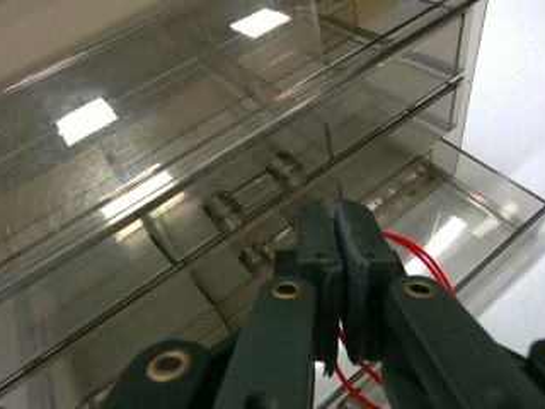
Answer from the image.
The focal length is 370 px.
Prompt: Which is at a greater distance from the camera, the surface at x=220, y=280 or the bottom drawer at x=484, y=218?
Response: The bottom drawer at x=484, y=218

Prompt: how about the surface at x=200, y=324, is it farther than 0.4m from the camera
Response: No

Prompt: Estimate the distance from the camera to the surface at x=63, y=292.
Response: 0.113m

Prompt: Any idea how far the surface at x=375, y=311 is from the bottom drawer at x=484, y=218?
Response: 0.150m

